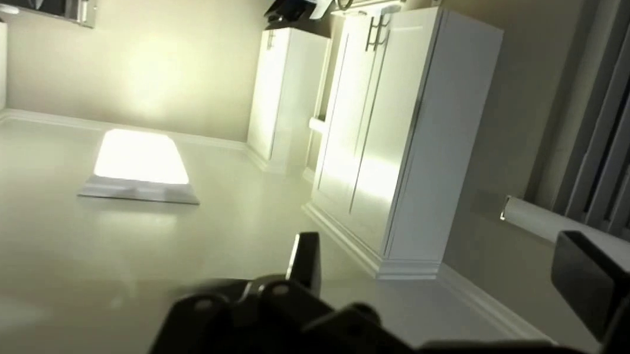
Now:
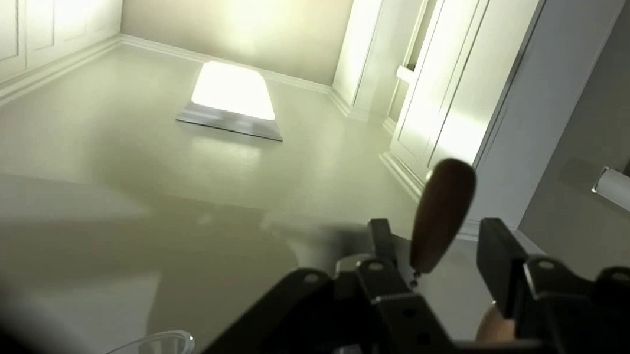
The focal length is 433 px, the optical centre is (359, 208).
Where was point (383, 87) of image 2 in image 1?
[298, 138]
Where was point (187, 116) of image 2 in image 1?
[90, 190]
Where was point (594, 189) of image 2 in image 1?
[502, 216]
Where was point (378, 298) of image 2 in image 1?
on the gripper
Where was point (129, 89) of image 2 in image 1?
[19, 167]
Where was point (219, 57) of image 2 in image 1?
[122, 124]
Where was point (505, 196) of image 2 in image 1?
[424, 233]
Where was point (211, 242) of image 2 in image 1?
[127, 325]
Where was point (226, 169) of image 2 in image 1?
[139, 242]
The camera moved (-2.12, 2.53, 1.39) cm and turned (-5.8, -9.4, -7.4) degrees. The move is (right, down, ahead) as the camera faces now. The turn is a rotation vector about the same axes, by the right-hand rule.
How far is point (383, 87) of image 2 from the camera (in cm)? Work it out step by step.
In image 1: (298, 138)
Lens distortion: small
Corrected for the turn = (298, 138) rotated by (5.8, 9.4, 7.4) degrees = (381, 90)
Parallax in y = 90 - 87 = 3 px, too small to triangulate
Depth ≈ 389.0 cm
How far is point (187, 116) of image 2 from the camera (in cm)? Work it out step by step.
In image 1: (90, 190)
Lens distortion: small
Corrected for the turn = (90, 190) rotated by (5.8, 9.4, 7.4) degrees = (184, 121)
Parallax in y = 121 - 116 = 5 px, too small to triangulate
Depth ≈ 250.4 cm
